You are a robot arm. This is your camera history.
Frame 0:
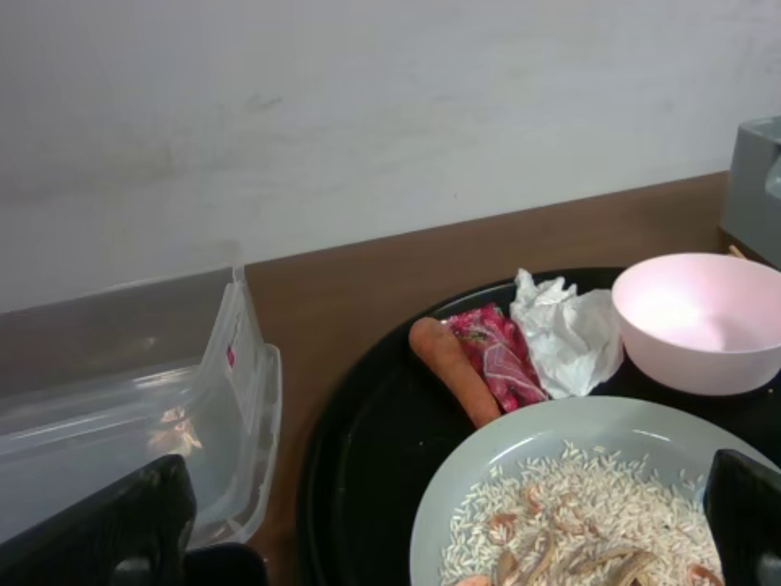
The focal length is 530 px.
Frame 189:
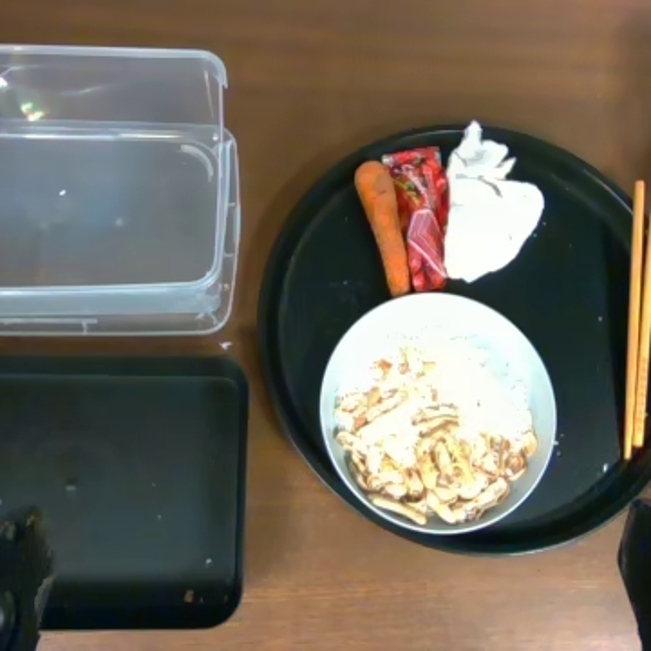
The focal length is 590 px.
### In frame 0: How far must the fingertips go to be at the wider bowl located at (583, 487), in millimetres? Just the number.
211

